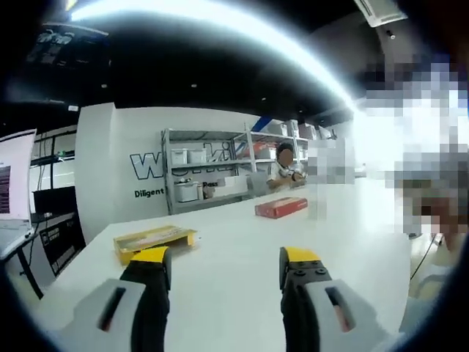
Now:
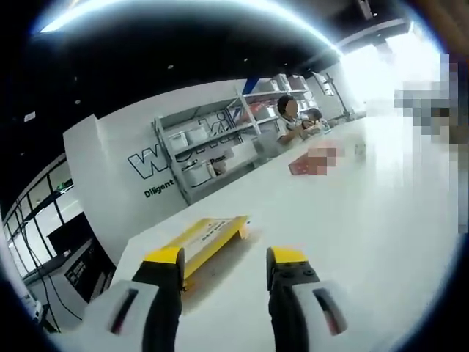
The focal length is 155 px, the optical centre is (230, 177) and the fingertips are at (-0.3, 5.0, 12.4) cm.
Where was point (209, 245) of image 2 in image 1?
[161, 239]
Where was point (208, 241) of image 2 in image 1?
[163, 238]
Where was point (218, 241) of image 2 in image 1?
[167, 239]
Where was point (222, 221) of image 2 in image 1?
[180, 229]
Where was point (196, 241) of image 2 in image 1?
[158, 236]
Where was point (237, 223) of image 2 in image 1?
[186, 232]
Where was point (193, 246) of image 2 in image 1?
[154, 237]
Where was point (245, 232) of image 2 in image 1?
[192, 241]
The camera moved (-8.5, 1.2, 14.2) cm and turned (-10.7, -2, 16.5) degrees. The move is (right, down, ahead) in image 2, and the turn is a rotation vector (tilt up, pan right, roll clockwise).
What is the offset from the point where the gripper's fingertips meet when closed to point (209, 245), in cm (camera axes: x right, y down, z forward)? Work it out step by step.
Same point in image 1: (161, 239)
Lens distortion: too large to triangulate
Depth by eye ~ 29.1 cm
Right of the camera ~ -4.3 cm
Down from the camera ~ 13.7 cm
Offset = (right, down, depth) - fingertips = (-4.3, 13.7, 29.1) - (-0.3, 5.0, 12.4) = (-4.0, 8.7, 16.7) cm
Would the fingertips close on that exact spot? no
